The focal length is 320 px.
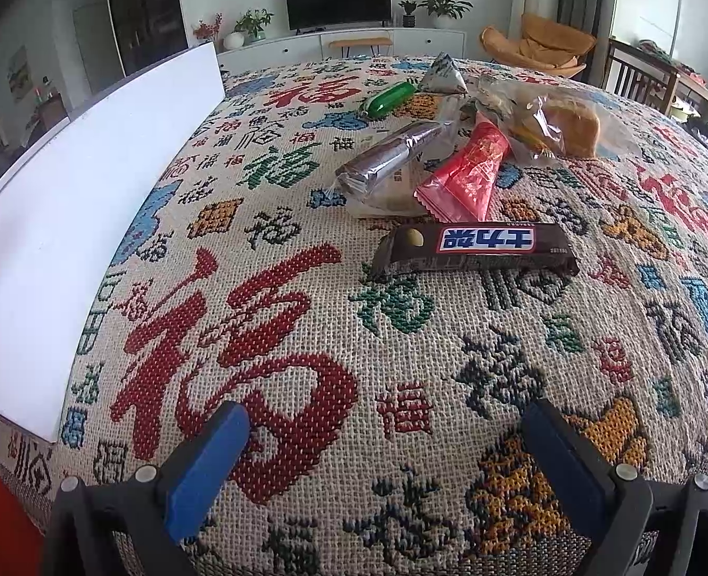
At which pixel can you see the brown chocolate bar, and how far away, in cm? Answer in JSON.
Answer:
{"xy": [476, 254], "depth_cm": 13.4}

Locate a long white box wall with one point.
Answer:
[65, 223]

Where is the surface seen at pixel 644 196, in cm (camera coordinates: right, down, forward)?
(25.1, -8.7, 18.9)

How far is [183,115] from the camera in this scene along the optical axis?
29.0cm

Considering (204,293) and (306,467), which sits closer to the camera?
(306,467)

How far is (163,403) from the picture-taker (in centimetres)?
11.8

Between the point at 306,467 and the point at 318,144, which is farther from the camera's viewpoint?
the point at 318,144

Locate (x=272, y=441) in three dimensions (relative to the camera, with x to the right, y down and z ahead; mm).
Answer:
(-31, 55, 106)

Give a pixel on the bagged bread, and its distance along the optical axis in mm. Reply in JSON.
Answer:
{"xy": [567, 125], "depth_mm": 203}

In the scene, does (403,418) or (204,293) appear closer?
(403,418)

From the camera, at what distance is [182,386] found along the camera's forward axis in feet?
0.403

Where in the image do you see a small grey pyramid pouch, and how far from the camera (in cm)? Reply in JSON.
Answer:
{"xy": [444, 75], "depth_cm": 31.3}

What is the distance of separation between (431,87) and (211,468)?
16.18 inches

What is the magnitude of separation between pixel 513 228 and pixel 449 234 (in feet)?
0.108

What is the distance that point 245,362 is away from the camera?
12.8 centimetres

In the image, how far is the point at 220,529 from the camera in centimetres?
8.4

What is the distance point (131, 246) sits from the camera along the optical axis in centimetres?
19.3

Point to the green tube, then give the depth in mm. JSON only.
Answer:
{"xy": [387, 98], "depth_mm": 270}

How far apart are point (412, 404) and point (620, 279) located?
140mm

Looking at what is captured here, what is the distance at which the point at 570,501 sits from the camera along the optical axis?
0.058 m

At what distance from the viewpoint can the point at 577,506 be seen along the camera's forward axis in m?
0.054

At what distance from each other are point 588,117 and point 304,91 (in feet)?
1.105

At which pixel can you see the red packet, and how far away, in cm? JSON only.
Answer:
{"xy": [465, 173], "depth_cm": 16.2}
